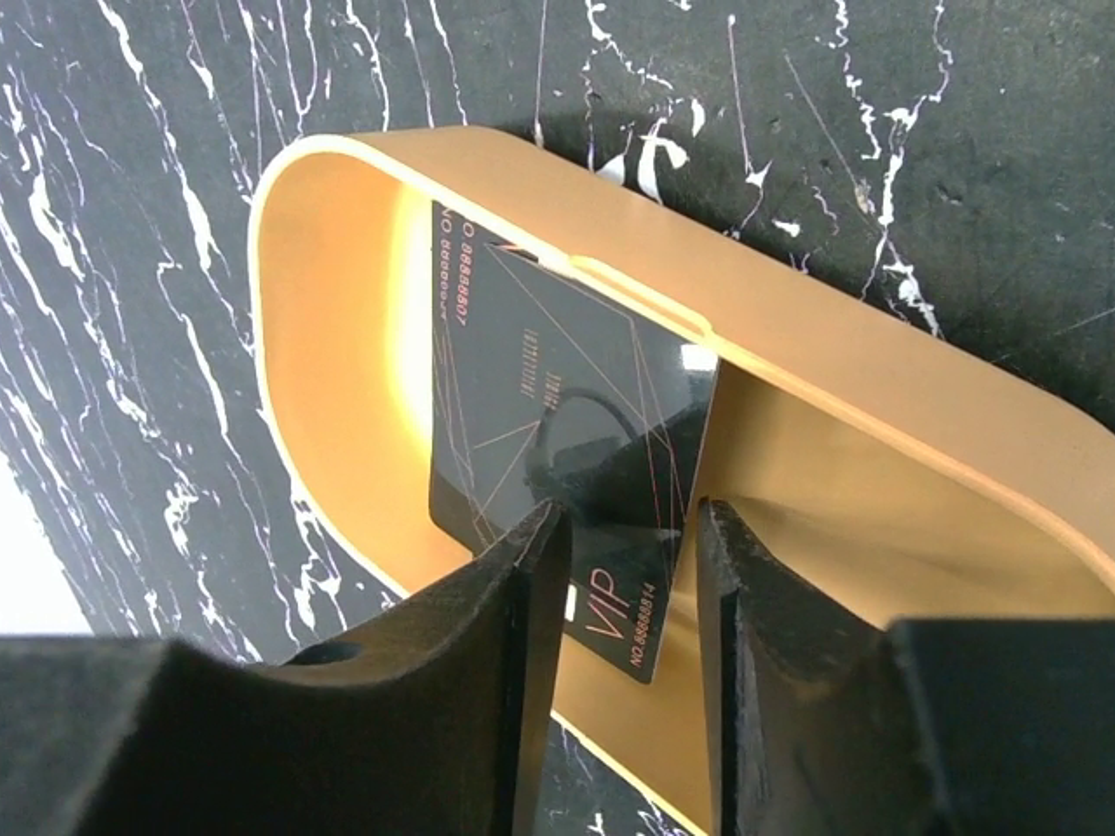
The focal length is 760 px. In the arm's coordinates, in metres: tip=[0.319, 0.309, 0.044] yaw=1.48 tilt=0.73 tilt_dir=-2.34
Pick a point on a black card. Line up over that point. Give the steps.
Black card: at (572, 384)
Where the gripper would land: (628, 515)
Offset right in the picture ≈ -0.011 m
Offset up in the picture ≈ 0.025 m
Picture right, in the arm's axes = (cos(yaw), sin(yaw)) = (cos(1.48), sin(1.48)) = (0.091, 0.996)
Picture up, in the arm's axes = (-sin(yaw), cos(yaw)) = (-0.996, 0.091)
Move = offset right * picture right + offset up * picture up = -0.011 * (0.091, 0.996) + 0.025 * (-0.996, 0.091) = (-0.026, -0.009) m
Target = tip + move = (0.319, 0.309) + (-0.026, -0.009) = (0.293, 0.300) m
Length of the move = sqrt((-0.026)^2 + (-0.009)^2) = 0.028 m
Lined up before moving (within 0.02 m)? 0.028 >= 0.02, so no
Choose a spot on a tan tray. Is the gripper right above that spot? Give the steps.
Tan tray: at (1023, 479)
Where the gripper would land: (628, 515)
Offset right in the picture ≈ 0.069 m
Offset up in the picture ≈ 0.034 m
Picture right, in the arm's axes = (cos(yaw), sin(yaw)) = (cos(1.48), sin(1.48)) = (0.091, 0.996)
Picture up, in the arm's axes = (-sin(yaw), cos(yaw)) = (-0.996, 0.091)
Move = offset right * picture right + offset up * picture up = 0.069 * (0.091, 0.996) + 0.034 * (-0.996, 0.091) = (-0.028, 0.072) m
Target = tip + move = (0.319, 0.309) + (-0.028, 0.072) = (0.291, 0.381) m
Length of the move = sqrt((-0.028)^2 + 0.072^2) = 0.077 m
Lined up (within 0.02 m)? 0.077 >= 0.02, so no
